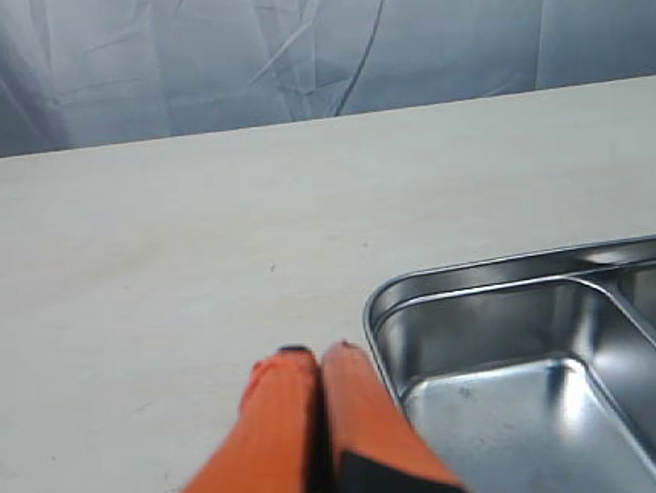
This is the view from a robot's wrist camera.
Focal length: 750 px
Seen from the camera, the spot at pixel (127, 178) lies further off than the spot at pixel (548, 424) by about 232 mm.
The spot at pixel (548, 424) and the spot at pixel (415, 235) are 180 mm apart.
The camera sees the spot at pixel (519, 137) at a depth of 644 mm.
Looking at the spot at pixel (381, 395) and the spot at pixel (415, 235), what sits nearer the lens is the spot at pixel (381, 395).
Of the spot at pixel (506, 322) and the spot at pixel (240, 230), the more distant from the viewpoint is the spot at pixel (240, 230).
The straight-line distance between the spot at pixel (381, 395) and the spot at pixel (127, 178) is 534 mm.
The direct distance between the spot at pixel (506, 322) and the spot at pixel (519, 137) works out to 297 mm.
